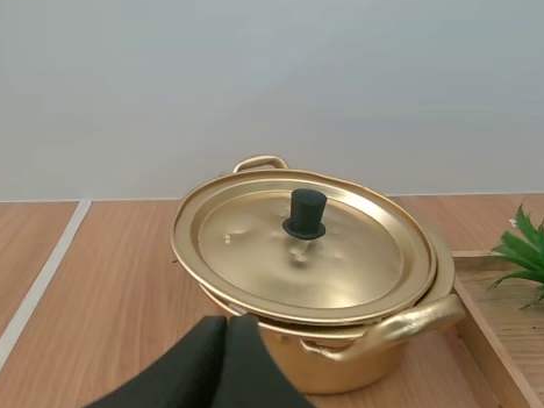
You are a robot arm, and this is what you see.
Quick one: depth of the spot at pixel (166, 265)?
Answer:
Approximately 0.388 m.
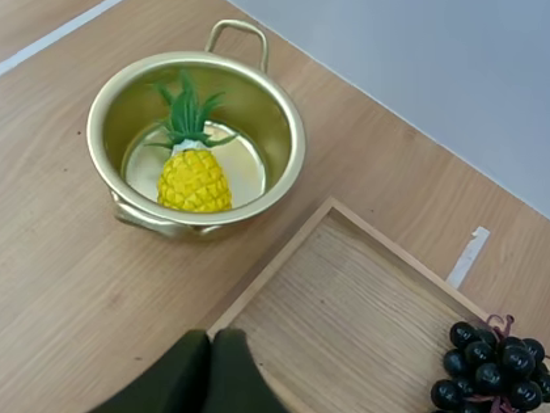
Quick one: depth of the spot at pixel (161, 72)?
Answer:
Approximately 0.421 m.
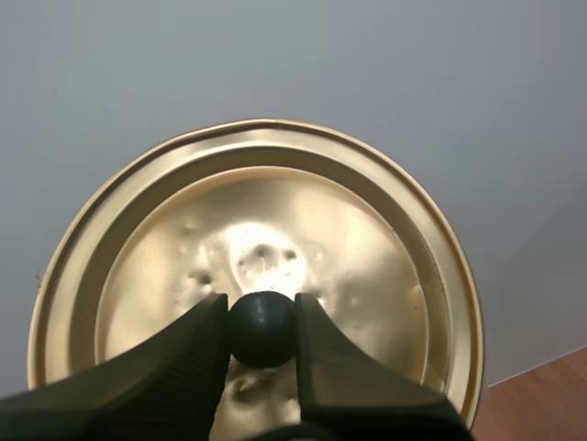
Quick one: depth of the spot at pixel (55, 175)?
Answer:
Approximately 0.266 m.
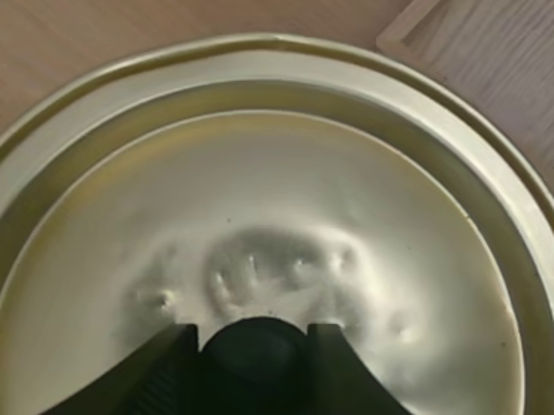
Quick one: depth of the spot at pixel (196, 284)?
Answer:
Approximately 0.146 m.
